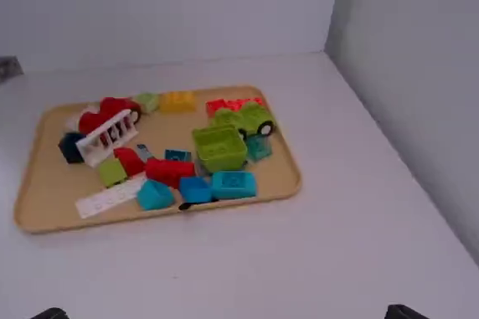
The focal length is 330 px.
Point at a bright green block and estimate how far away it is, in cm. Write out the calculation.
Location: (110, 169)
Edges: (105, 160), (117, 183)
Apparent size = √((117 − 105)² + (183 − 160)²) = 26 px
Real size ≈ 3.6 cm
Depth = focal length × real size / apparent size = 330 × 3.6 / 26 = 45.7 cm
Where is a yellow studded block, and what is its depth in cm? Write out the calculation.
Location: (174, 102)
Edges: (160, 101), (195, 101)
Apparent size = 195 − 160 = 35 px
Real size ≈ 5.9 cm
Depth = focal length × real size / apparent size = 330 × 5.9 / 35 = 55.6 cm
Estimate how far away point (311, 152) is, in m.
0.50
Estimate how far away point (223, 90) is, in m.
0.60
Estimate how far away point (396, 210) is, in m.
0.43
